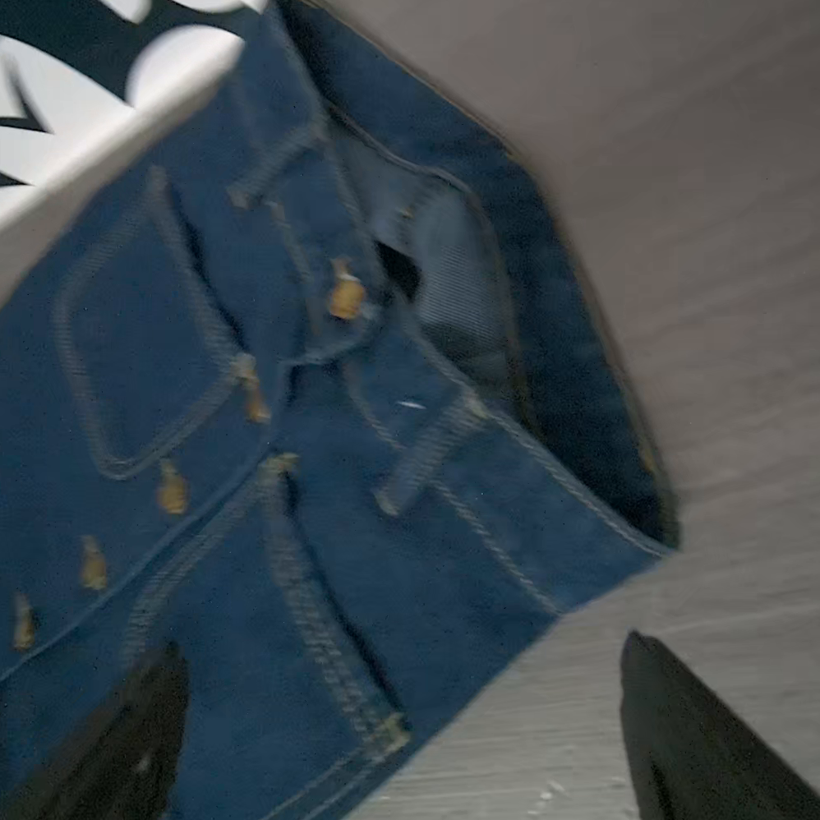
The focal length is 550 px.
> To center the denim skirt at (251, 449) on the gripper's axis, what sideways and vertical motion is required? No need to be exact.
8 cm to the left; 8 cm down
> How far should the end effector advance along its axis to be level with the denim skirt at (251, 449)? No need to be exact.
17 cm
